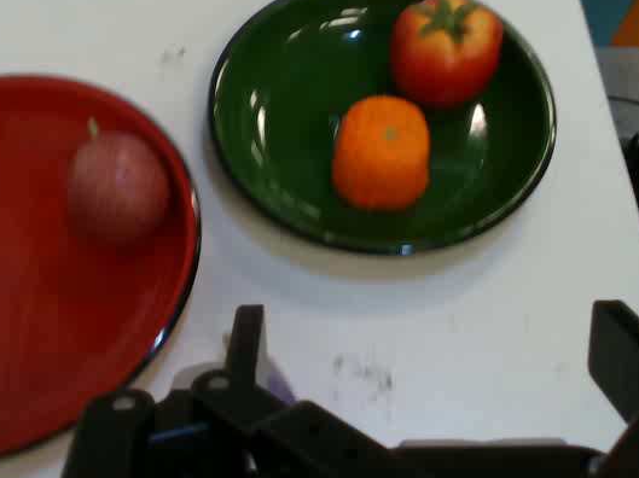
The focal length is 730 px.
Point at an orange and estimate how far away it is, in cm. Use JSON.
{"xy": [382, 144], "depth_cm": 43.8}
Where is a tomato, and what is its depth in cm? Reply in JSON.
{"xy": [447, 38], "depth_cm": 46.3}
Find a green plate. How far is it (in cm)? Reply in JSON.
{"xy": [309, 53], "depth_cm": 53.6}
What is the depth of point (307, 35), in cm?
54.0
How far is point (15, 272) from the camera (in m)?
0.450
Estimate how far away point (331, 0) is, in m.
0.537
